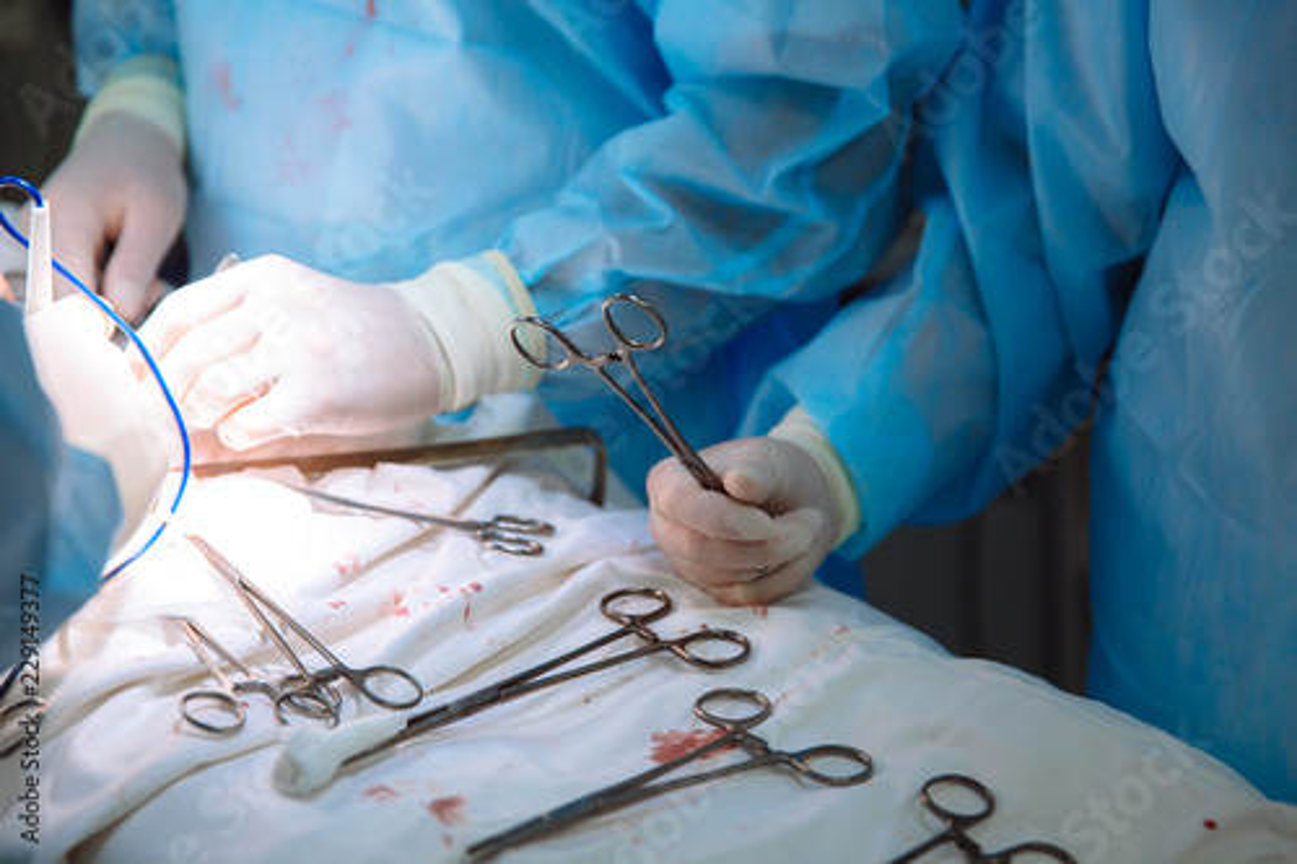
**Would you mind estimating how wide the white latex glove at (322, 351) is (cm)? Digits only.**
8.8

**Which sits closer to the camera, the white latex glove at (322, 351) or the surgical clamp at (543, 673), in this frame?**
surgical clamp

